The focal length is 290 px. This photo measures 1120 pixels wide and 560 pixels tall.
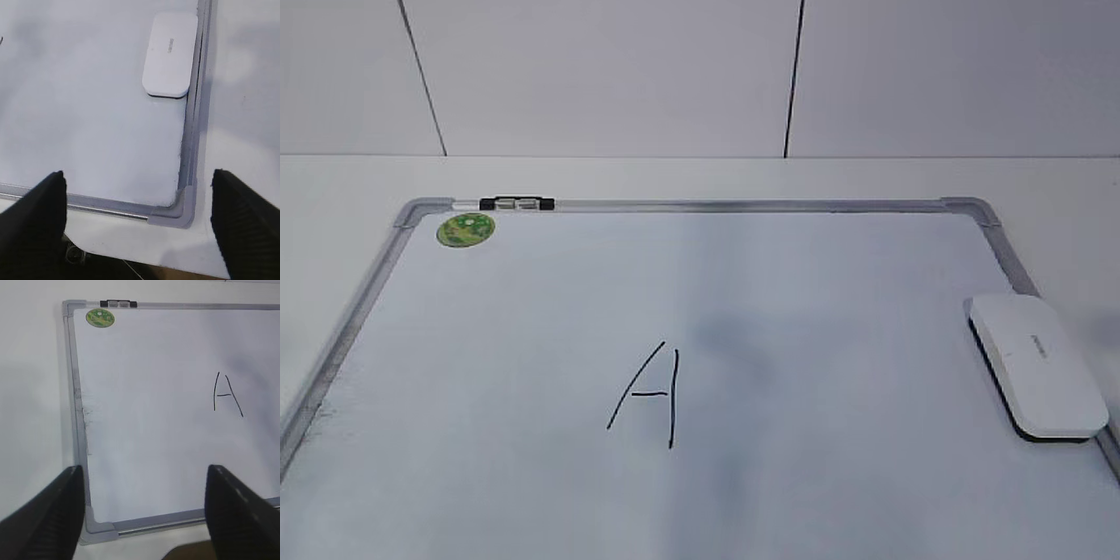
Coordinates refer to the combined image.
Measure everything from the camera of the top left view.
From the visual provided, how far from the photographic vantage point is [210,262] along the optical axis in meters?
0.31

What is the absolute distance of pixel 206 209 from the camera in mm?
328

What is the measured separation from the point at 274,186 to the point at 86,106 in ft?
0.83

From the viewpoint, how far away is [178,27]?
0.38 meters

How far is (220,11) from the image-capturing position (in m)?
0.43

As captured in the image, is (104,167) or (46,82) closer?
(104,167)

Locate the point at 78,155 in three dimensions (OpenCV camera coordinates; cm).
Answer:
(-7.8, 1.9, 36.2)

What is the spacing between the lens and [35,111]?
39.3 cm

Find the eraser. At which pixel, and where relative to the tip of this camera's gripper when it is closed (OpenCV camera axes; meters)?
(169, 56), offset (0.039, -0.128, 0.242)

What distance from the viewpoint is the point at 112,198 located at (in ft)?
1.10

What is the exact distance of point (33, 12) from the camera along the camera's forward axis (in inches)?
18.21

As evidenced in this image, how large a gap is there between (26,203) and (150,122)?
281 millimetres

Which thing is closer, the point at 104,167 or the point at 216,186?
the point at 216,186

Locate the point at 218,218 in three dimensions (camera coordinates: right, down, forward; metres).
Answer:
(0.030, 0.030, 0.112)

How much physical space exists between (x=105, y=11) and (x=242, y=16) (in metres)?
0.21

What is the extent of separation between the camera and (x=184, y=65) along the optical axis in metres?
0.36

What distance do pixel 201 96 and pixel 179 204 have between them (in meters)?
0.15

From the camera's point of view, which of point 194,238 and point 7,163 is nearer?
point 194,238
